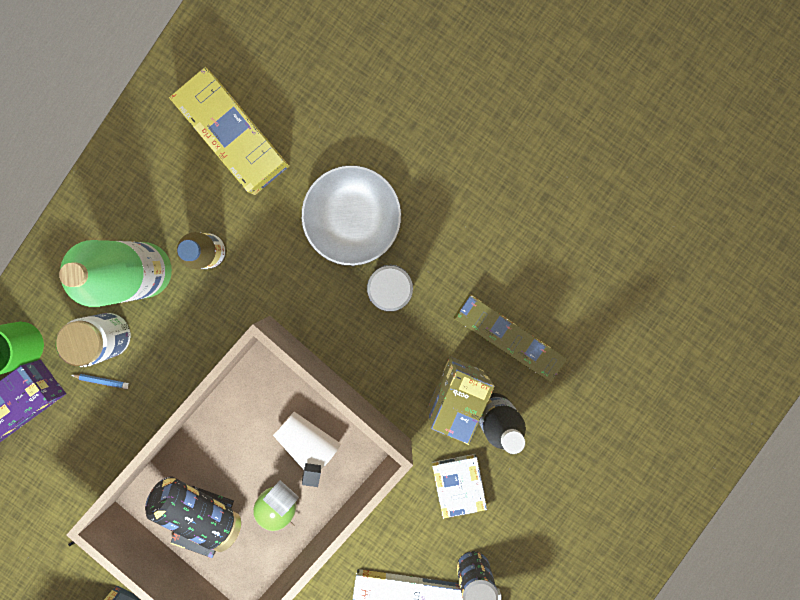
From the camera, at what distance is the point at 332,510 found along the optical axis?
4.628 feet

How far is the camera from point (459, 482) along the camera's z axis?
1.39m

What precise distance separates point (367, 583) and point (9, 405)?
614 millimetres

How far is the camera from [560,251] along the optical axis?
54.84 inches

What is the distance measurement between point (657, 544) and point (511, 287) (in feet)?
1.57

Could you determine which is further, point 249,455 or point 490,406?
point 249,455

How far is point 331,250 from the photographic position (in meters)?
1.37

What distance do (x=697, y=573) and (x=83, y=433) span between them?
154.5 cm

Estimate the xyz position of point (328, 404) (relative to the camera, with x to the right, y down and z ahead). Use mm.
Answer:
(-114, 167, 1402)

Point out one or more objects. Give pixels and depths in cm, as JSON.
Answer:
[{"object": "jar", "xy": [192, 514], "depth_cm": 128.3}]

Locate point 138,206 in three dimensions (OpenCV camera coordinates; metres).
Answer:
(-0.412, -0.147, 1.387)

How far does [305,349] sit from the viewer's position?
1377mm

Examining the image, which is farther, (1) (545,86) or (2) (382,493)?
(1) (545,86)

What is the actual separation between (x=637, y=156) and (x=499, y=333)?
14.00 inches

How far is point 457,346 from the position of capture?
4.595 ft

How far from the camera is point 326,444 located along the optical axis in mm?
1348

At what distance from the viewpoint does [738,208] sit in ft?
4.56

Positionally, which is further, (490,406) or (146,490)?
(146,490)
